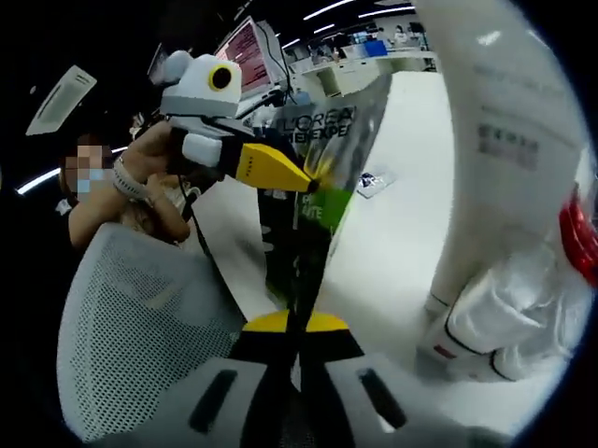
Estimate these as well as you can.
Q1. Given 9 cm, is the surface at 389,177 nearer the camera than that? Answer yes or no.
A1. no

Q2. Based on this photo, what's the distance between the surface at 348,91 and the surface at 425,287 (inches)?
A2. 121.6 in

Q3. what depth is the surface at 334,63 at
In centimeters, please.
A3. 219.9 cm

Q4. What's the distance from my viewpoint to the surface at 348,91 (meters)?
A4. 2.382 m

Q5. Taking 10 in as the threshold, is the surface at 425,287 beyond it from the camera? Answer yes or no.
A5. no

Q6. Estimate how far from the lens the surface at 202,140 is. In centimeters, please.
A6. 11.4 cm

